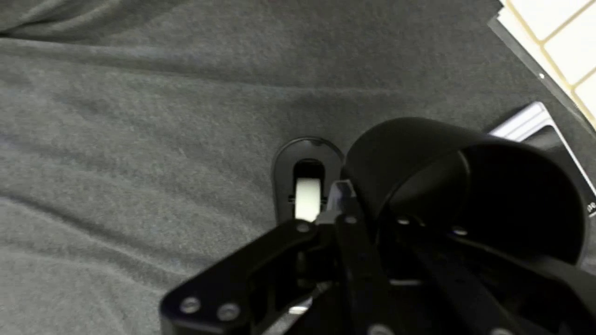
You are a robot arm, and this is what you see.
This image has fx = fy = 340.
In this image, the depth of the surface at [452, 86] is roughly 31 cm.
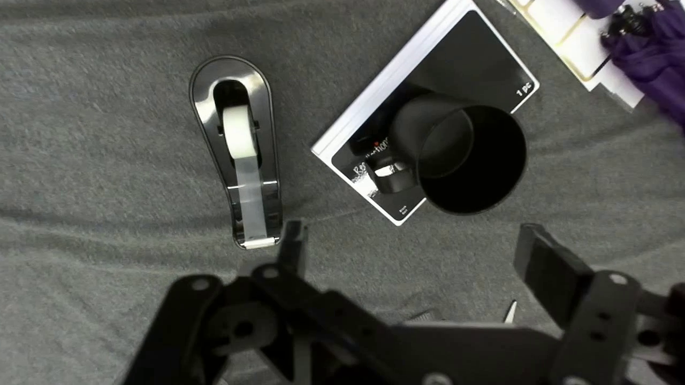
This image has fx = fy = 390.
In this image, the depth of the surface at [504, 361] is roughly 8 cm.
